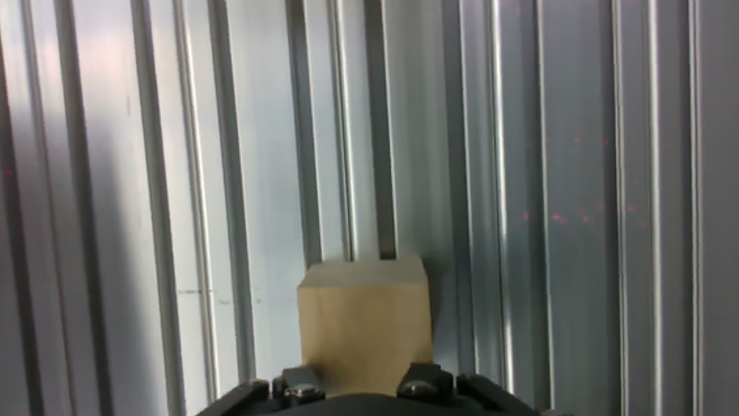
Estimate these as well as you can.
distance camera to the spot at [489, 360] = 32cm
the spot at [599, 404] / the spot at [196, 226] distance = 24cm
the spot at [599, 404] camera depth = 32cm
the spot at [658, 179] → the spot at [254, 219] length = 21cm
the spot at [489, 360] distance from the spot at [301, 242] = 12cm
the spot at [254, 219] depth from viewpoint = 32cm
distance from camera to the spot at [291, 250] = 32cm
